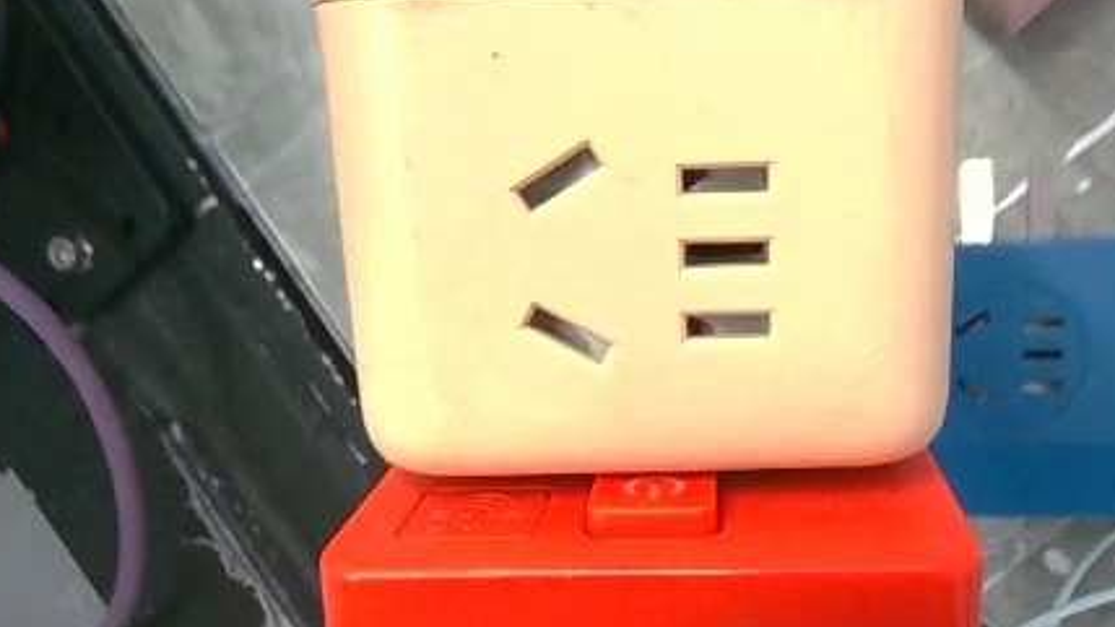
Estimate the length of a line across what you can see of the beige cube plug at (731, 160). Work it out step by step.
Physical size ~ 5.3 cm
Edges: (336, 160), (952, 160)
Size in the image = 952 - 336 = 616 px
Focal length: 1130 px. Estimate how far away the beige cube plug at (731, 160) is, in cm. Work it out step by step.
Depth = focal length * physical size / size in the image = 1130 * 5.3 / 616 = 9.7 cm
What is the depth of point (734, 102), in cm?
9.4
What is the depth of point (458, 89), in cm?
9.4
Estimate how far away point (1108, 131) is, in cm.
28.1
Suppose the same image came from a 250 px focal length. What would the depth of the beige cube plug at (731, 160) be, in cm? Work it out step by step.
Depth = focal length * physical size / size in the image = 250 * 5.3 / 616 = 2.2 cm
